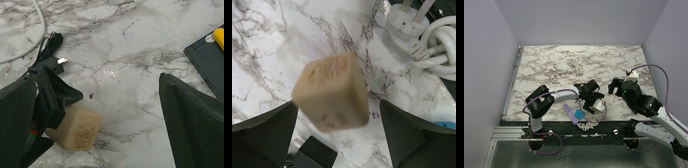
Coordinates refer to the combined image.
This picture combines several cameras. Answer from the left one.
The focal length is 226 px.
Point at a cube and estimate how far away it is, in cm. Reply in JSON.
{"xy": [76, 127], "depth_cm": 30.6}
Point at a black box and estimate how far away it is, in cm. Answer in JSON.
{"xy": [220, 66], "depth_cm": 33.0}
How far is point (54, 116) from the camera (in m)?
0.22
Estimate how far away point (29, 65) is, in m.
0.42
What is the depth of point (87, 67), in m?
0.40
